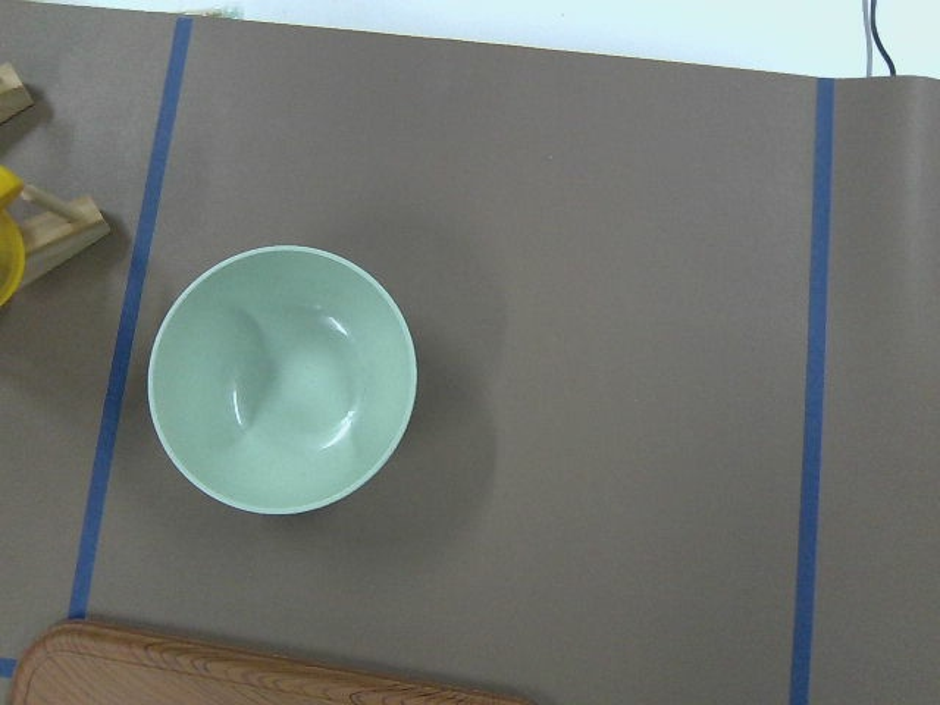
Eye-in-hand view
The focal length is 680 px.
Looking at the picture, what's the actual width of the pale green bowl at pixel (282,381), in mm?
about 133 millimeters
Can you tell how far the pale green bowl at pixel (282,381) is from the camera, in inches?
about 15.3 inches
